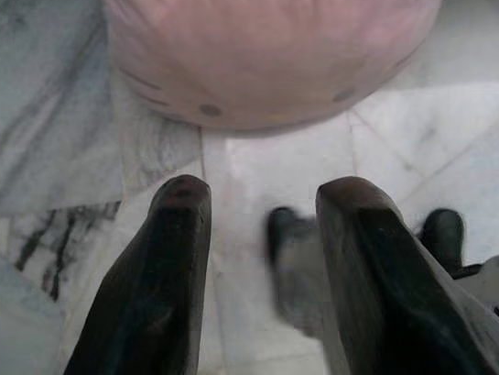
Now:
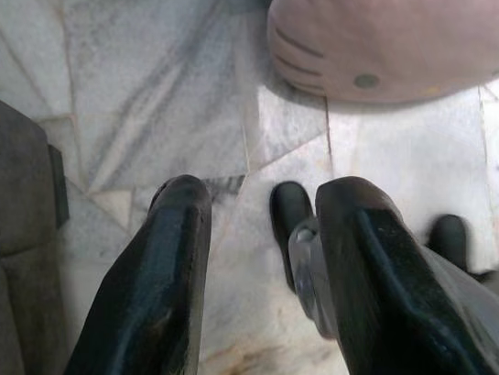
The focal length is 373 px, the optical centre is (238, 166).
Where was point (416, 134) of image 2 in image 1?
[288, 157]
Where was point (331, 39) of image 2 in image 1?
[154, 73]
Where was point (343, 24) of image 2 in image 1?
[154, 60]
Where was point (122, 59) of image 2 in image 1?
[1, 89]
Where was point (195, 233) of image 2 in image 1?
on the gripper
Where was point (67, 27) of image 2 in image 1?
out of view
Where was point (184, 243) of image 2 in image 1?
on the gripper
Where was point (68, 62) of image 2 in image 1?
out of view
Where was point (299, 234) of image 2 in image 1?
hidden
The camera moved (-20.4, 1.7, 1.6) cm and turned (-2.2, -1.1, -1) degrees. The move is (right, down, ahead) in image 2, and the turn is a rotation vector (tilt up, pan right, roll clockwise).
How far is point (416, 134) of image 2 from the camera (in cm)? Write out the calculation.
In image 1: (288, 157)
Lens distortion: small
Without the rotation = (288, 157) rotated by (2.2, 1.1, 1) degrees = (296, 144)
Parallax in x = 296 - 416 = -120 px
Pixels from centre = 296 - 238 = 58 px
Depth = (focal length · move right - pixels from centre · move ahead) / parallax = (373 · (-20.4) - 58 · 1.6) / (-120) = (-7609.2 - 92.8) / (-120) = -7702 / (-120) = 64.2 cm
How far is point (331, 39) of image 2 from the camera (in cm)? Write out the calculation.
In image 1: (154, 73)
Lens distortion: small
Without the rotation = (154, 73) rotated by (2.2, 1.1, 1) degrees = (162, 57)
Parallax in x = 162 - 331 = -169 px
Pixels from centre = 162 - 238 = -76 px
Depth = (focal length · move right - pixels from centre · move ahead) / parallax = (373 · (-20.4) - (-76) · 1.6) / (-169) = (-7609.2 - (-121.6)) / (-169) = -7487.6 / (-169) = 44.3 cm
